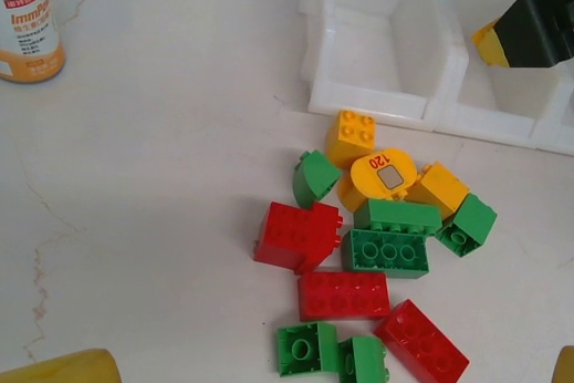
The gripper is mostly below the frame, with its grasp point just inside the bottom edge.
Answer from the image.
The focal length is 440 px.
<question>left or right of the gripper, the yellow brick at (436,187)? Answer in JSON.</question>
<answer>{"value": "right"}</answer>
<question>left or right of the gripper, the green brick at (395,254)? Answer in JSON.</question>
<answer>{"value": "right"}</answer>
<question>If the end effector travels 40 centimeters straight along where it's pointed, does it stop short of the yellow brick at (436,187)? Answer in JSON.</question>
<answer>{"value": false}</answer>
